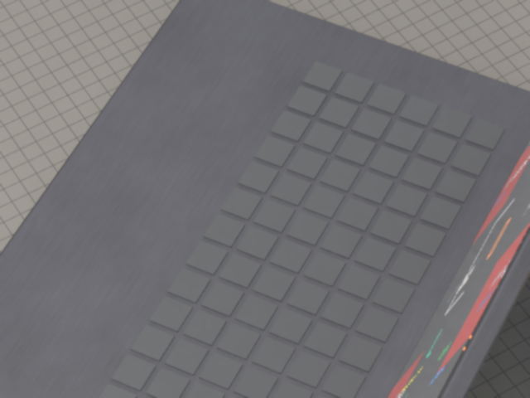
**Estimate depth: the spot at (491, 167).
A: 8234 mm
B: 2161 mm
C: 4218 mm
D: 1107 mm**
D

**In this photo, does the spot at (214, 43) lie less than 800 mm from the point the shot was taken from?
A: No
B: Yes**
A

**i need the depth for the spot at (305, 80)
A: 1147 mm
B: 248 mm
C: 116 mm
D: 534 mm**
A

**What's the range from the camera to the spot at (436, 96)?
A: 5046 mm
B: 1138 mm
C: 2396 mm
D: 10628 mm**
B

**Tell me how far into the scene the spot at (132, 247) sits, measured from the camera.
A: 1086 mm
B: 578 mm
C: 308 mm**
A

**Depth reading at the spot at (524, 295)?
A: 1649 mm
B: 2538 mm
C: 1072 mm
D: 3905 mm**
C

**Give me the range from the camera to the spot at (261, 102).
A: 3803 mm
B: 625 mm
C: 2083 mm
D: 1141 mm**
D

